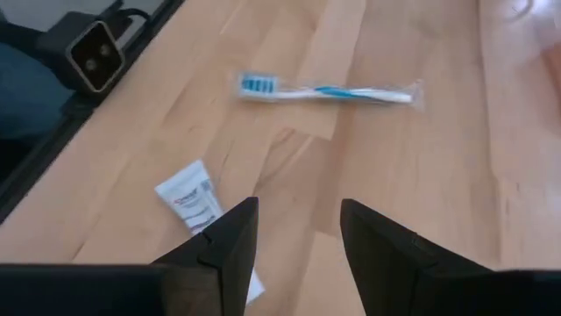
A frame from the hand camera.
The distance between the camera and pixel (308, 118) comes out to 24.8 centimeters.
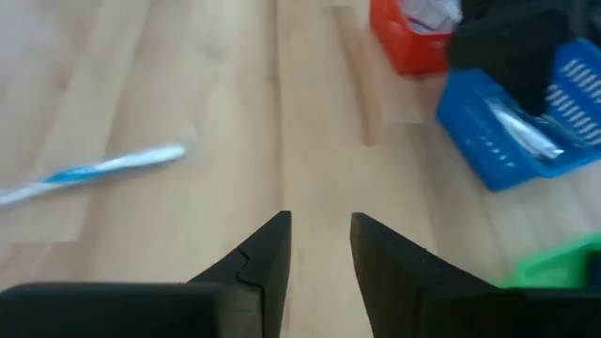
The distance between the camera and pixel (333, 79) comes out to 29.8 centimeters.
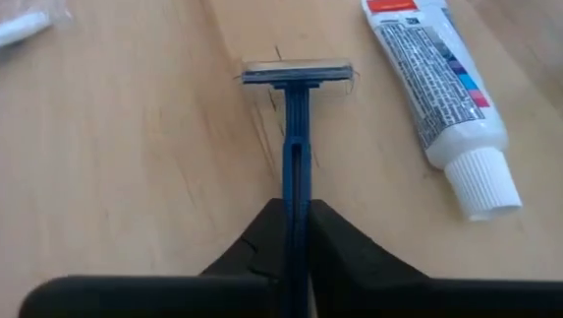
The distance between the camera and pixel (502, 207) comes out to 9.2 centimeters.
